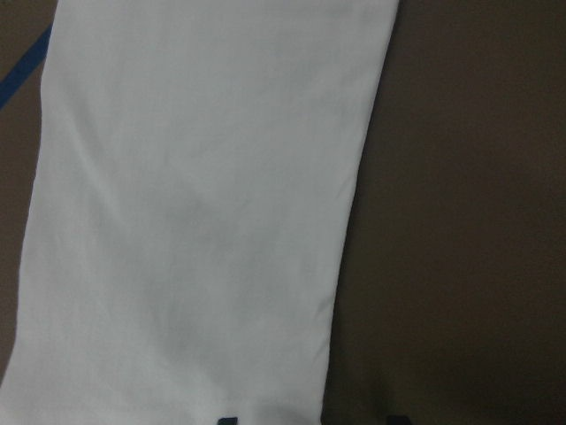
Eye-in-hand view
the surface at [328, 271] → the surface at [108, 210] length (centimetres):
10
the surface at [455, 342] → the surface at [108, 330] length (centimetres):
14
the surface at [491, 339] → the surface at [34, 139] length (centimetres):
22
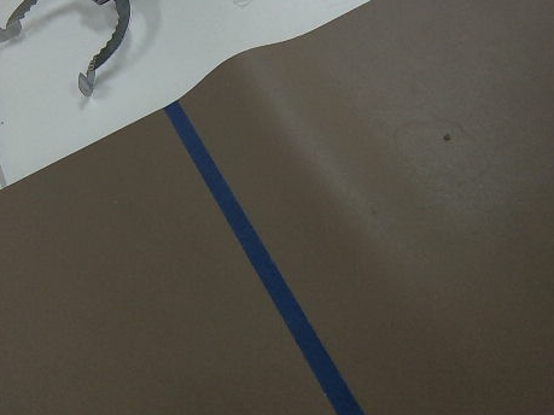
the surface at [250, 249] → the surface at [205, 387] length (centimetres):
7
the surface at [50, 159] → the surface at [512, 252] length (centimetres):
37
the surface at [179, 333] → the surface at [526, 296] length (centimetres):
16
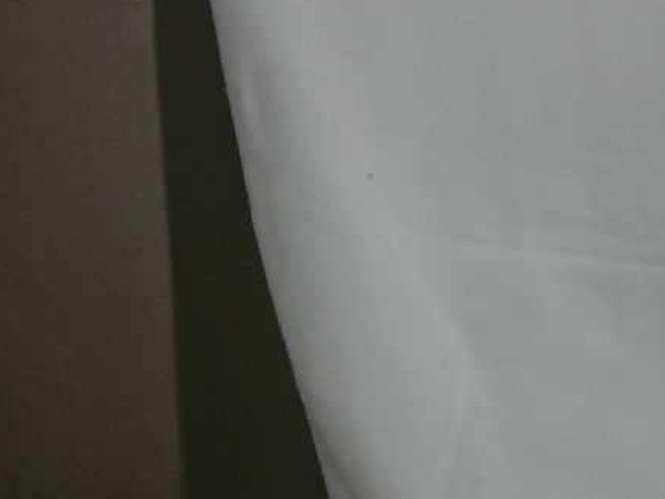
the surface at [83, 226] → the surface at [360, 22] length (centimetres):
10
the surface at [453, 381] → the surface at [205, 355] length (centimetres):
7
the surface at [66, 381] → the surface at [277, 63] length (centimetres):
9
